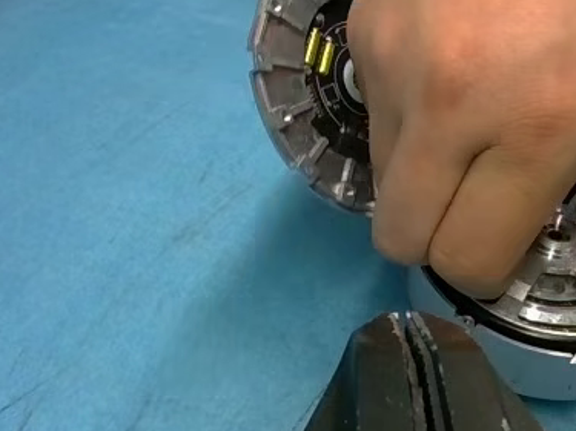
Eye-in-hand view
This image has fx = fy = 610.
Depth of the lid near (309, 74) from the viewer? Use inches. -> The lid near (309, 74) sits about 7.8 inches away.
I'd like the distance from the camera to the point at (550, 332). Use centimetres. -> Close to 17.0 centimetres.
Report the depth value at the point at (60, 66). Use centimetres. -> Depth: 37.3 centimetres.
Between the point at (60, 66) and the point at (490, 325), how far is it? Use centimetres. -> Roughly 29.9 centimetres.
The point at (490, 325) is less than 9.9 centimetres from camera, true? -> no
